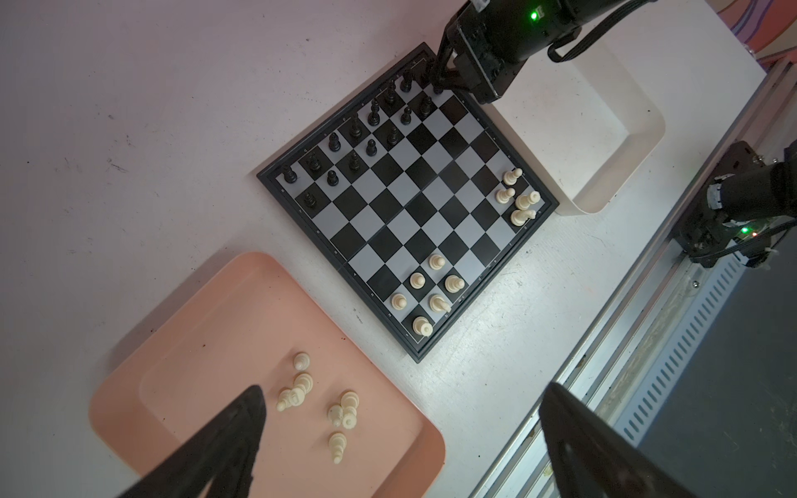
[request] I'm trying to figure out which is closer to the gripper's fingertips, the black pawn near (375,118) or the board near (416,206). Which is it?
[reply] board
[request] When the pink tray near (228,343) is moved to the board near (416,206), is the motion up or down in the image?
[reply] up
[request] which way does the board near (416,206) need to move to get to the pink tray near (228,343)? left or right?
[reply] left
